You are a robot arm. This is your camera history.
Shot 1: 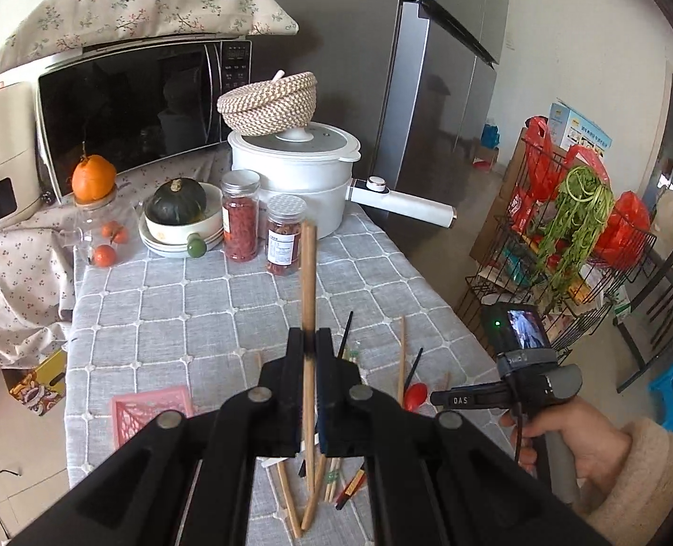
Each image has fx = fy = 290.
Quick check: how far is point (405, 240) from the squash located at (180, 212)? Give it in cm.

68.8cm.

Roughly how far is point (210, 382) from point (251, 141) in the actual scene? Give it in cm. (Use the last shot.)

37.5cm.

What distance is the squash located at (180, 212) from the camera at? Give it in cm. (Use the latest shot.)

41.7cm.

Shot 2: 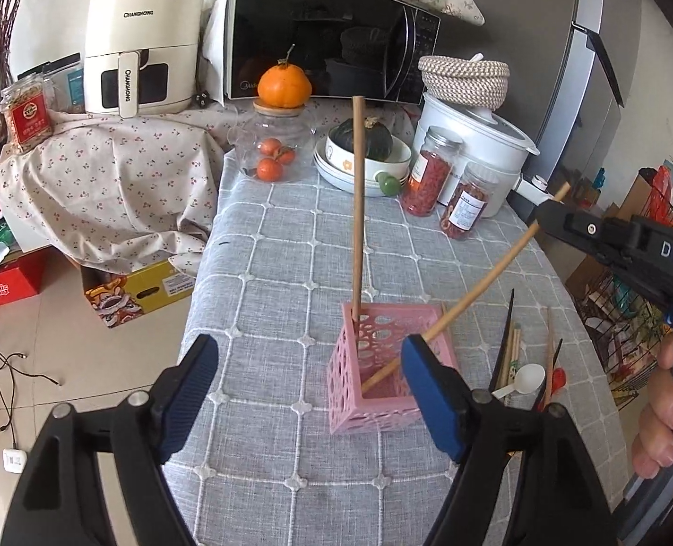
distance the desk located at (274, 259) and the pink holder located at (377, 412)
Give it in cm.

22.4cm.

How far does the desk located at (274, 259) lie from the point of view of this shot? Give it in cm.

34.3cm.

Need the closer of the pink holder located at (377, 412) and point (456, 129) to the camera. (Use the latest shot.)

The pink holder located at (377, 412).

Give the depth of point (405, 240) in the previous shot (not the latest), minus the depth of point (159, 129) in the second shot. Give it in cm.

52.5cm.

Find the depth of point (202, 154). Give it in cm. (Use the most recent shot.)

44.4cm.

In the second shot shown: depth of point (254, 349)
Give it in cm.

26.4cm.

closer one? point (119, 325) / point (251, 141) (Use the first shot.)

Point (119, 325).

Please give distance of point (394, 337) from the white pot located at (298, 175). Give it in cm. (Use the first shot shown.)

28.0cm.

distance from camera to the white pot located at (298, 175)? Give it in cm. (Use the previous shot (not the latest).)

42.0cm.

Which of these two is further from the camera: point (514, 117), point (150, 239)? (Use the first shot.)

Point (514, 117).

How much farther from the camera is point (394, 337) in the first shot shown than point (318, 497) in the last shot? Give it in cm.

23.2cm.

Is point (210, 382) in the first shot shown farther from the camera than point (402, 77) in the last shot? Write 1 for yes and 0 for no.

0

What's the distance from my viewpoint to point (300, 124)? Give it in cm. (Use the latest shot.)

43.4cm.

